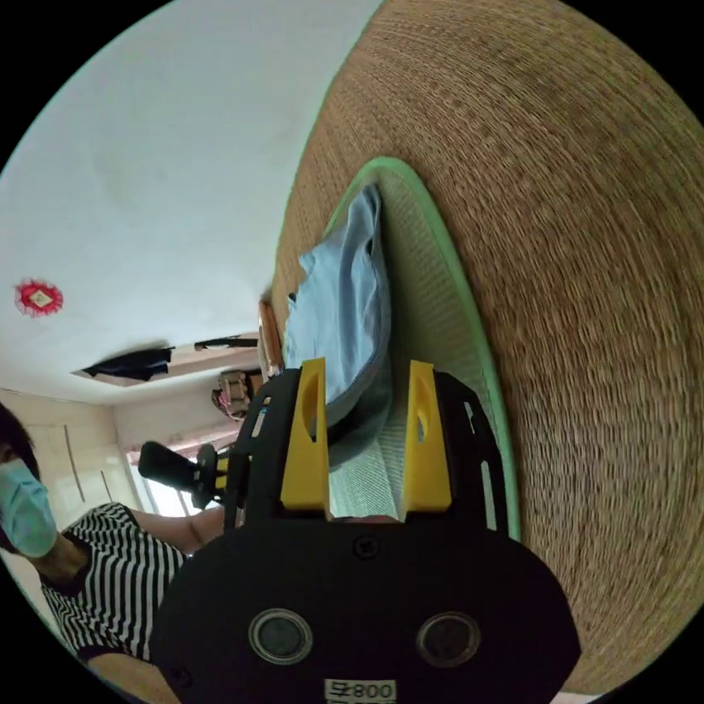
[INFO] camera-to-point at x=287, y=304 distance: 0.744 meters
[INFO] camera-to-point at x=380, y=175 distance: 0.206 meters
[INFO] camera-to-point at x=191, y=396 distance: 2.930 meters
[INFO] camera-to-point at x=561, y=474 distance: 0.090 meters
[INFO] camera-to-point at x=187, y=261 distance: 0.636 meters
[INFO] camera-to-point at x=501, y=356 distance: 0.131 meters
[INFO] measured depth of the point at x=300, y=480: 0.064 meters
